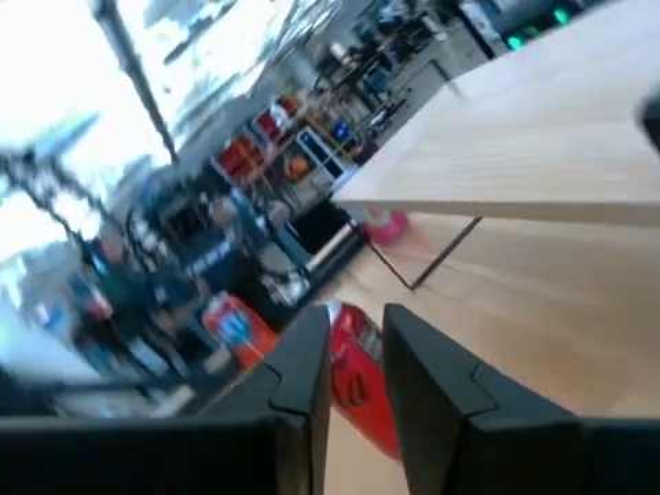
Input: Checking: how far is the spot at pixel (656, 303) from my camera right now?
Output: 287 millimetres
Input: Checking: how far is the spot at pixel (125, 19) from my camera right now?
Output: 3262 millimetres
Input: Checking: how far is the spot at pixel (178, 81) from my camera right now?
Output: 3444 millimetres
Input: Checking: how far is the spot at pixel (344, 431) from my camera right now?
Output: 420 millimetres
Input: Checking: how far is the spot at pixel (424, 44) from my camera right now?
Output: 3777 millimetres
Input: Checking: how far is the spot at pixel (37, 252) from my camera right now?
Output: 3193 millimetres
